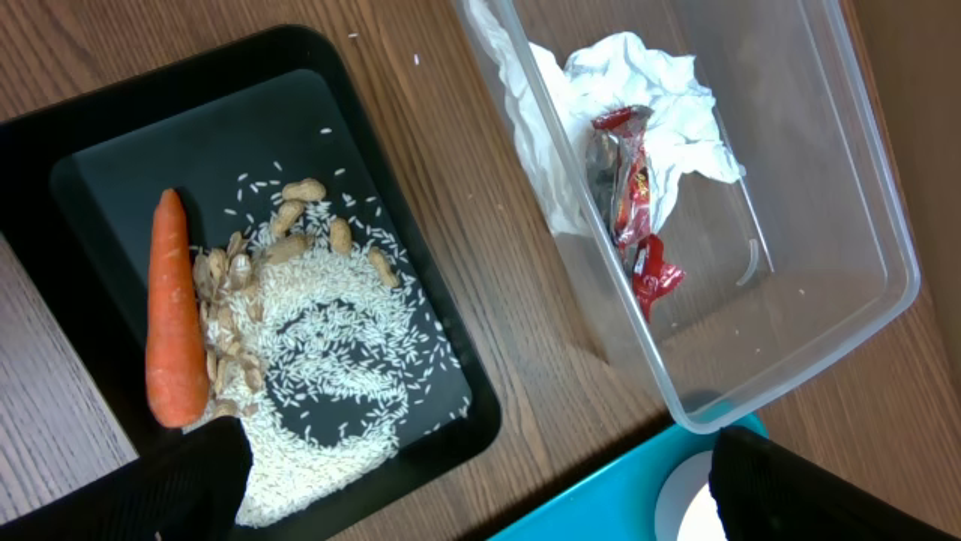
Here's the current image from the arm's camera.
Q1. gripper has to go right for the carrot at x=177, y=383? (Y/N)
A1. N

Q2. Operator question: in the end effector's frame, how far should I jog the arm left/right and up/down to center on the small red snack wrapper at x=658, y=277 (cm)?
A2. right by 11.5cm / down by 7.1cm

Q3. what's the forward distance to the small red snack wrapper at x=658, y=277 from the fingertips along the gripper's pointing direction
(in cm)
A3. 21.3cm

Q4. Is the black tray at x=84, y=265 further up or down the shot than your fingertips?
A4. up

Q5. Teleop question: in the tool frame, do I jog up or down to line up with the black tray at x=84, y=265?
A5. down

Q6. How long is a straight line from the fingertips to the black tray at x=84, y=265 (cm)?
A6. 29.4cm

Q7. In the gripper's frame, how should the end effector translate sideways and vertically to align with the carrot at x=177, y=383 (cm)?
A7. left by 16.9cm / down by 10.2cm

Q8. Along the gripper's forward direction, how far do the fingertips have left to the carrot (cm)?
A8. 14.3cm

